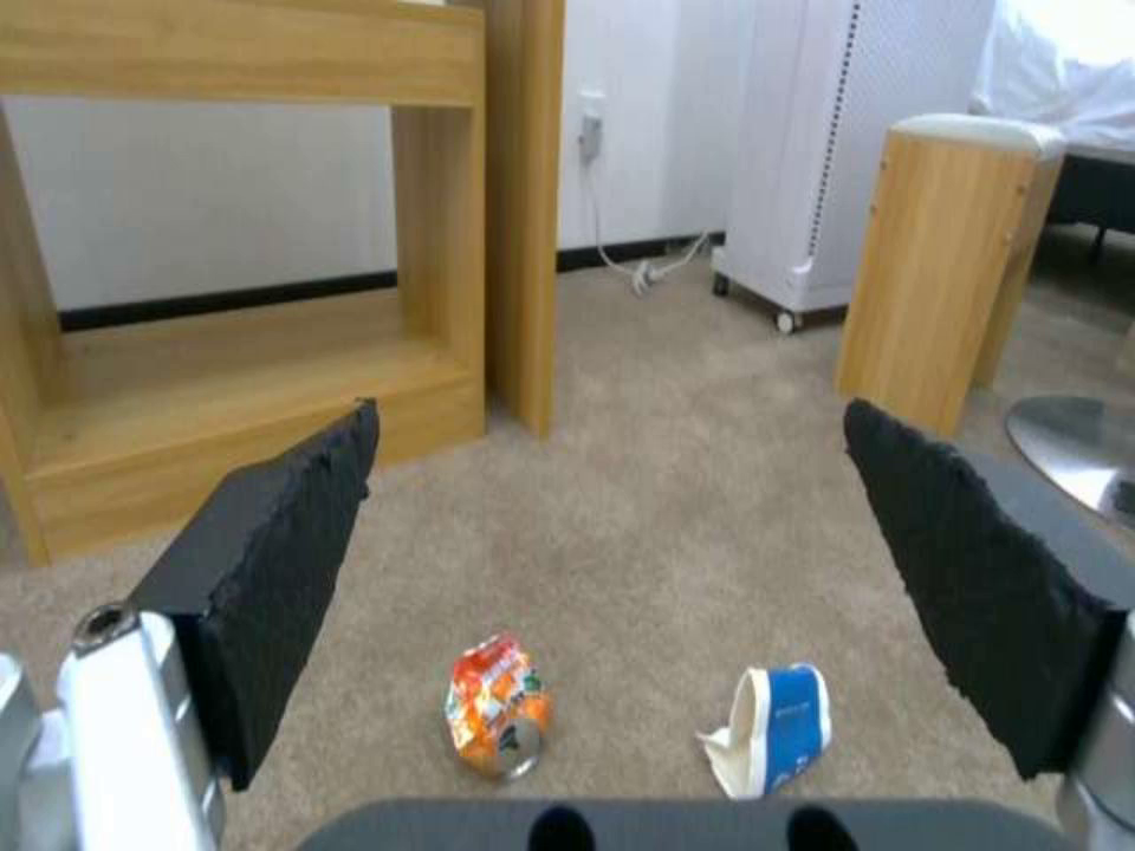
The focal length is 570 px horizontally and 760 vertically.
<question>What length does the squashed blue-white paper cup located at x=776, y=727 have? Measure in centimeters. Number only.</question>
<answer>13.0</answer>
<question>the squashed blue-white paper cup located at x=776, y=727, width
Measure in centimeters. Number only.</question>
<answer>9.2</answer>
<question>Distance of the squashed blue-white paper cup located at x=776, y=727 from the lens? Measure in centimeters. Number only.</question>
<answer>51.1</answer>
